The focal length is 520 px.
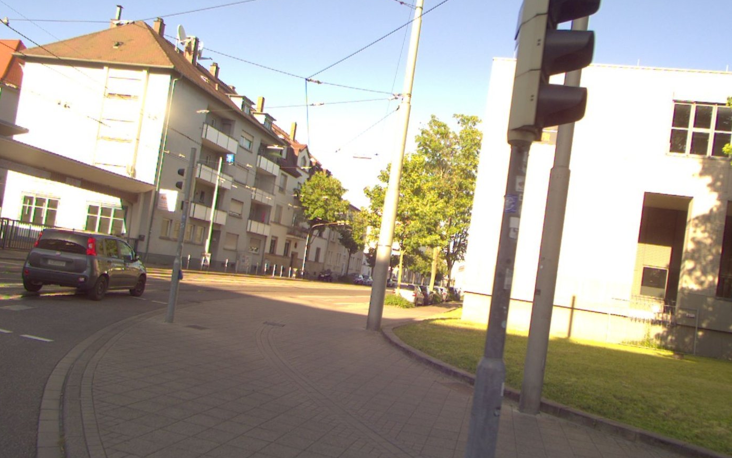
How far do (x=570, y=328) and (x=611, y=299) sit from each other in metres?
2.09

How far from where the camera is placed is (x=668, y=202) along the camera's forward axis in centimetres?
2397

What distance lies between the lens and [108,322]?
9.62 m

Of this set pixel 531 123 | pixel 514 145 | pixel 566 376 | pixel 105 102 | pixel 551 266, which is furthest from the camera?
pixel 105 102

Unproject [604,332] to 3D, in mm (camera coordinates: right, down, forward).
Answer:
(10247, 4268, 21702)

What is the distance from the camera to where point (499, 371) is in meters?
9.24

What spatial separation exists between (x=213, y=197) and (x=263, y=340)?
35753mm

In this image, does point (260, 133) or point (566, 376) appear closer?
point (566, 376)

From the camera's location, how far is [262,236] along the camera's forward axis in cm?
5096

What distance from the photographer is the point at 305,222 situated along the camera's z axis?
61.0 metres

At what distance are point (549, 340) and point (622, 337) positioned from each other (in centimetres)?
1719

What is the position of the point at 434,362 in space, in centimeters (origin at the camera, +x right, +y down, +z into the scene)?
(126, 237, 948)

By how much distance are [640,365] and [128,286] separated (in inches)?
534

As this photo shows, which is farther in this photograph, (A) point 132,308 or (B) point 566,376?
(A) point 132,308

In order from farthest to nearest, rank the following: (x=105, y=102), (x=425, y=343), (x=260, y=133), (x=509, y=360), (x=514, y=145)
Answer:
(x=260, y=133)
(x=105, y=102)
(x=425, y=343)
(x=509, y=360)
(x=514, y=145)

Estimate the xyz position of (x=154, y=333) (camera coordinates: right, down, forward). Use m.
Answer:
(-3.67, 1.76, 9.19)

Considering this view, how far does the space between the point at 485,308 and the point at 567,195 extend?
1688cm

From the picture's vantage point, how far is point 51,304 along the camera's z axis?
35.7 feet

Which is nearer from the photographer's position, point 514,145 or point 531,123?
point 531,123

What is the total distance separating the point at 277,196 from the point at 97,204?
19383 mm

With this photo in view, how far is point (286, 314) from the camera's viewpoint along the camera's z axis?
1622 cm

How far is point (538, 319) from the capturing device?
6.82 metres

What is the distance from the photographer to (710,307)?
67.7 feet
